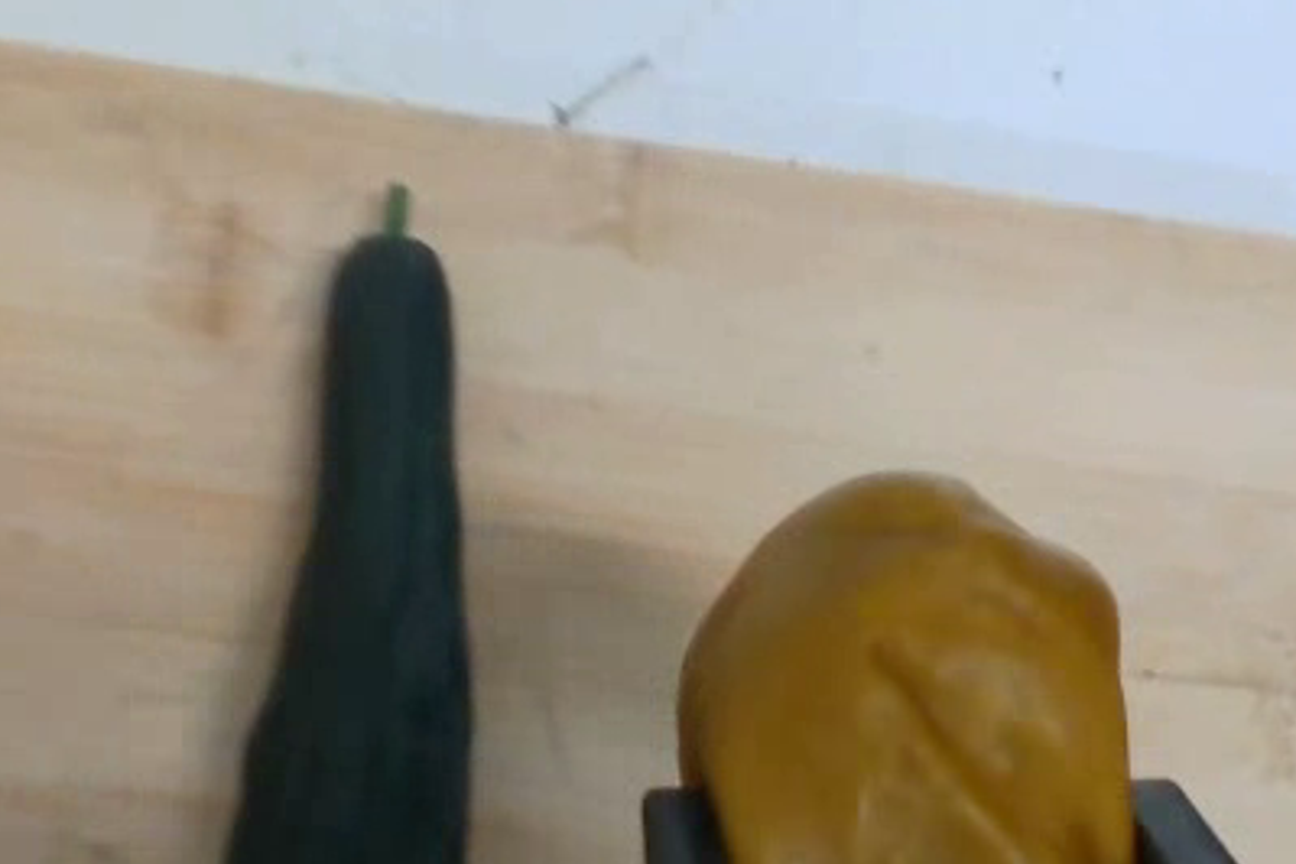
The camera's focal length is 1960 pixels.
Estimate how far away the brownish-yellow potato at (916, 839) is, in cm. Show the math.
Actual span ≈ 3.8 cm
Edges: (729, 853), (1131, 824)
Apparent span = √((1131 − 729)² + (853 − 824)²) = 403 px
Distance = focal length × actual span / apparent span = 1960 × 3.8 / 403 = 18.5 cm
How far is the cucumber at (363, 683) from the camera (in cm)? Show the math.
Actual span ≈ 2.9 cm
Edges: (275, 671), (468, 698)
Apparent span = √((468 − 275)² + (698 − 671)²) = 195 px
Distance = focal length × actual span / apparent span = 1960 × 2.9 / 195 = 29.1 cm
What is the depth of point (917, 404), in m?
0.320
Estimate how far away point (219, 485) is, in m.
0.304
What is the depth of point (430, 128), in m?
0.321
